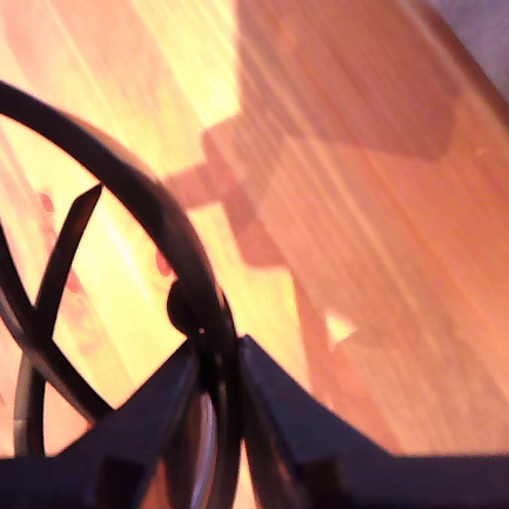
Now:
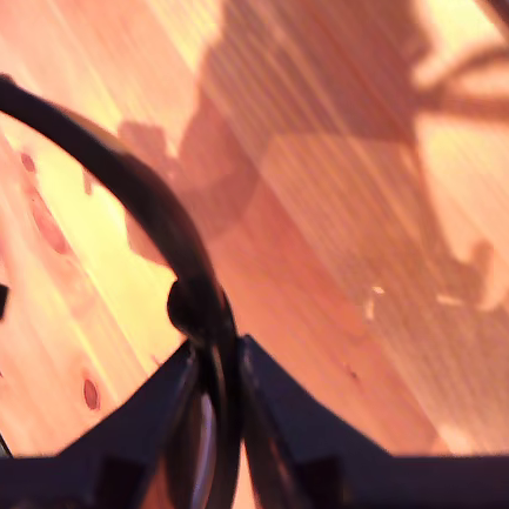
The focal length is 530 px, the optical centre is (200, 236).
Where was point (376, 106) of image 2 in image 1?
[385, 189]
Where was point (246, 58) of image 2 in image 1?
[264, 132]
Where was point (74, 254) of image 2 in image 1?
[85, 292]
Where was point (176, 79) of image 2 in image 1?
[196, 143]
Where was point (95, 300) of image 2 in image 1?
[104, 340]
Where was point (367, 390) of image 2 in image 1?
hidden
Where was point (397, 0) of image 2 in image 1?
[408, 97]
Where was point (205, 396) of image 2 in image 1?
moved
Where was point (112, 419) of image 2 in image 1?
on the gripper
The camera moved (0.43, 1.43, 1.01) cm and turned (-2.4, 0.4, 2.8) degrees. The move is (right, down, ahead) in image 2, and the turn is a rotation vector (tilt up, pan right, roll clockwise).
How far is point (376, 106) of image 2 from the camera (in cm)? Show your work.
Match in image 1: (385, 189)
Lens distortion: small
Without the rotation = (385, 189) rotated by (2.4, -0.4, -2.8) degrees = (379, 158)
Parallax in y = 158 - 106 = 52 px
Pixels from centre = 158 - 236 = -78 px
Depth = (focal length * move down - pixels from centre * move ahead) / parallax = (530 * 1.43 - (-78) * 1.01) / 52 = (757.9 - (-78.78)) / 52 = 836.68 / 52 = 16.1 cm
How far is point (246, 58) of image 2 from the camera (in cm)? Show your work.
Match in image 1: (264, 132)
Lens distortion: small
Without the rotation = (264, 132) rotated by (2.4, -0.4, -2.8) degrees = (255, 106)
Parallax in y = 106 - 58 = 48 px
Pixels from centre = 106 - 236 = -130 px
Depth = (focal length * move down - pixels from centre * move ahead) / parallax = (530 * 1.43 - (-130) * 1.01) / 48 = (757.9 - (-131.3)) / 48 = 889.2 / 48 = 18.5 cm
